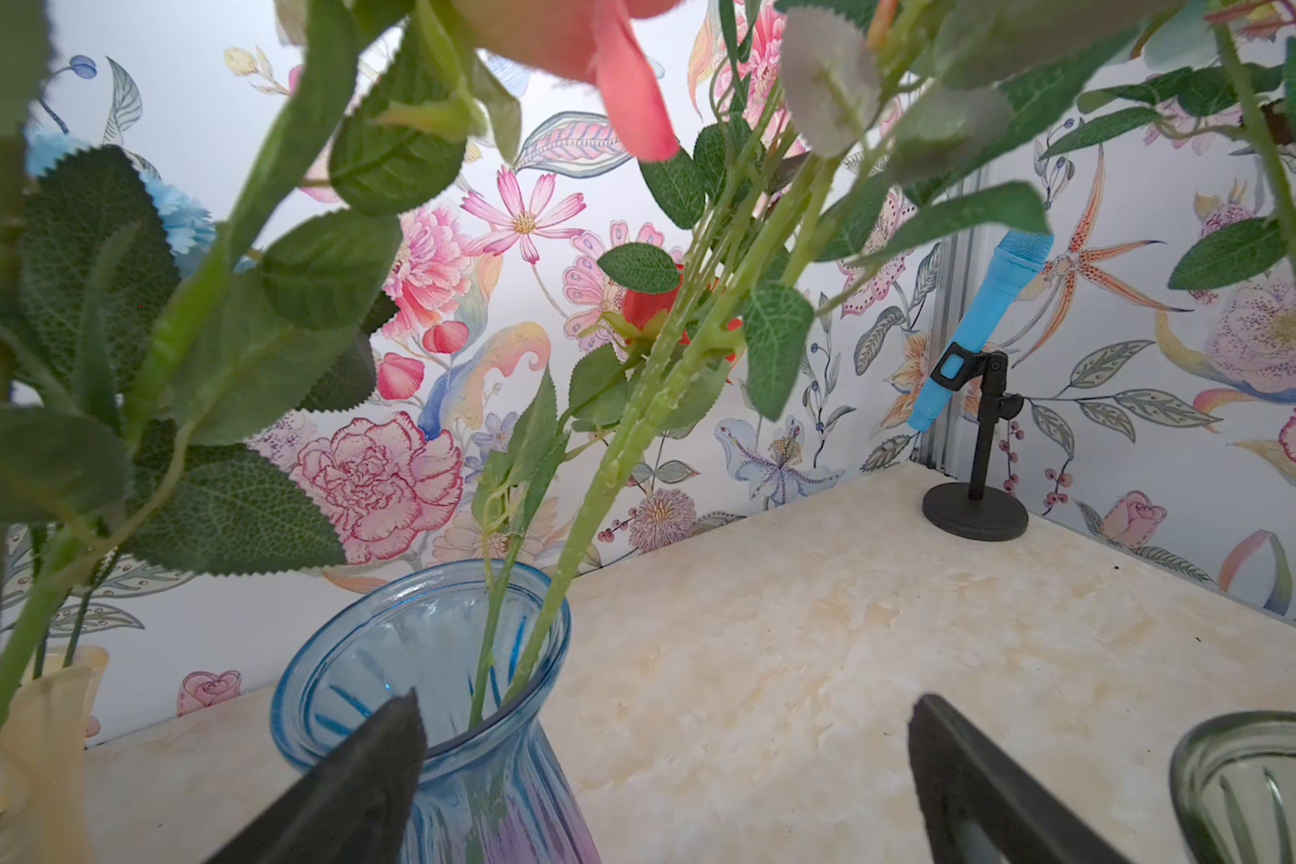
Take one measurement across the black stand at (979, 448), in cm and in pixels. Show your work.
True span ≈ 19.8 cm
Edges: (973, 540), (986, 353)
Span in pixels = √((986 - 973)² + (540 - 353)²) = 187 px
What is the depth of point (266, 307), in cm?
11.6
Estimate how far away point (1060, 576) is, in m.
0.53
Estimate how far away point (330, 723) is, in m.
0.18
